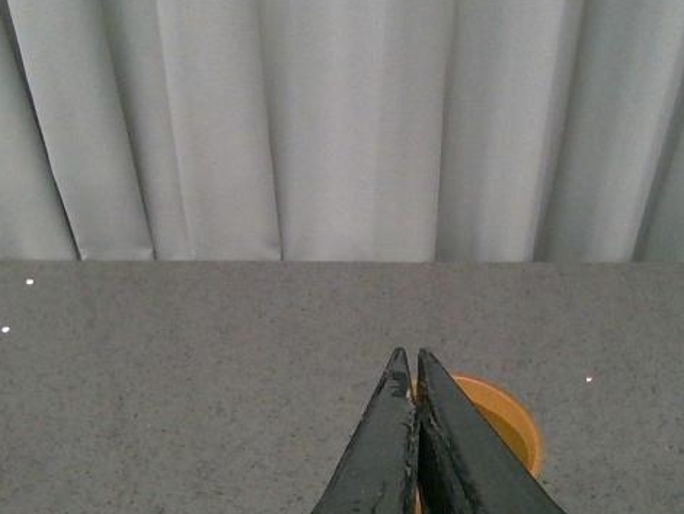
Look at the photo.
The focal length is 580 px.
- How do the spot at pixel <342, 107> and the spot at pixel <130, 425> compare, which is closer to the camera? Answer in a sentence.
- Of the spot at pixel <130, 425> and the spot at pixel <342, 107>, the one nearer the lens is the spot at pixel <130, 425>.
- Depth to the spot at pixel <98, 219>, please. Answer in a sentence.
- The range from the camera to the spot at pixel <98, 219> is 0.61 meters.
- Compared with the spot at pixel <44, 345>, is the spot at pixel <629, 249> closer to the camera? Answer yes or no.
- no
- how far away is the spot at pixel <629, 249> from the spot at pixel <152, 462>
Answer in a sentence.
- The direct distance between the spot at pixel <152, 462> and the spot at pixel <629, 249> works out to 0.54 meters.
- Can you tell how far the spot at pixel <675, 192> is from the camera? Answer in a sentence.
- The range from the camera to the spot at pixel <675, 192> is 0.65 meters.
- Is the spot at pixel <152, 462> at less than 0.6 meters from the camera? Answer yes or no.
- yes
